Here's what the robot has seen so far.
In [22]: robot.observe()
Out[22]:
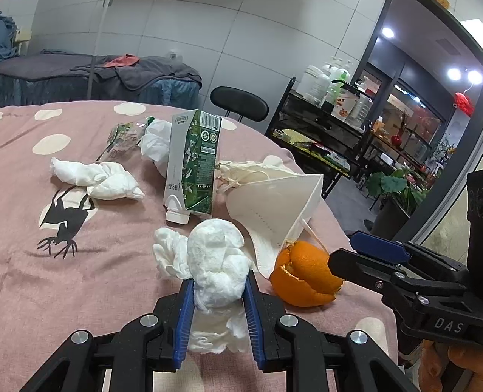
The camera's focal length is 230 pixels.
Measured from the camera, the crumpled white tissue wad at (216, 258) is 111 millimetres away.
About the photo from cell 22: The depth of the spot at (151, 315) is 75 millimetres.
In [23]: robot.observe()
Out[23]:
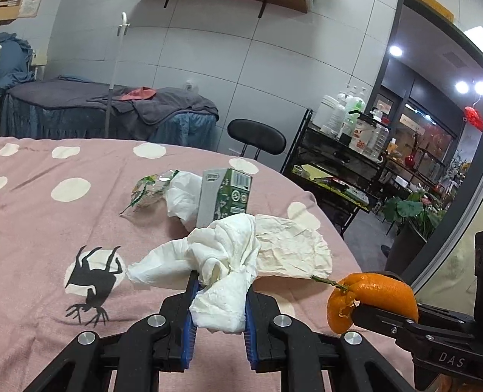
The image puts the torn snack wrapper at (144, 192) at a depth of 280 millimetres.
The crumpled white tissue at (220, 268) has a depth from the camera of 97 millimetres.
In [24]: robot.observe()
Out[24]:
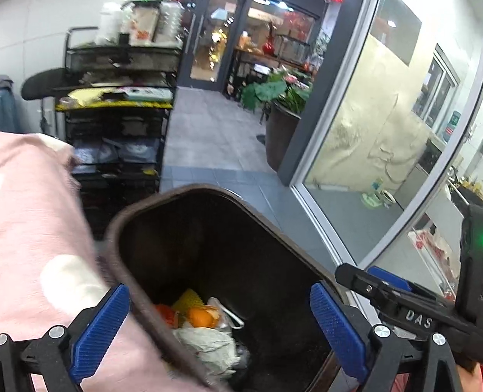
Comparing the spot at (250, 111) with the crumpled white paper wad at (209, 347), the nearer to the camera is the crumpled white paper wad at (209, 347).
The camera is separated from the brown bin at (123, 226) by 248 millimetres.
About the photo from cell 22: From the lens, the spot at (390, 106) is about 3494 millimetres away.
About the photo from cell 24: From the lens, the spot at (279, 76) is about 2070 millimetres away.
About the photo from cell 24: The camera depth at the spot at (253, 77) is 3508 millimetres.
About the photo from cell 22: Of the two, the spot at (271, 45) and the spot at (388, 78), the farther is the spot at (388, 78).
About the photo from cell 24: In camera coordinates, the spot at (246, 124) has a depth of 3000 millimetres.
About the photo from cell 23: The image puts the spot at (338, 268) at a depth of 310 millimetres.
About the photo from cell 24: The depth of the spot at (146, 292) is 402 millimetres.
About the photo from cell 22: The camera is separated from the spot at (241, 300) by 112 millimetres.
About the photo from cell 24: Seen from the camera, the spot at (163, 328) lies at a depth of 171 millimetres.
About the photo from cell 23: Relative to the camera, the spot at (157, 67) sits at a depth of 1365 millimetres.
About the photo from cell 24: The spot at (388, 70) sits 1225 millimetres from the camera.
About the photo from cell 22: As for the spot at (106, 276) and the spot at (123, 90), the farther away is the spot at (123, 90).
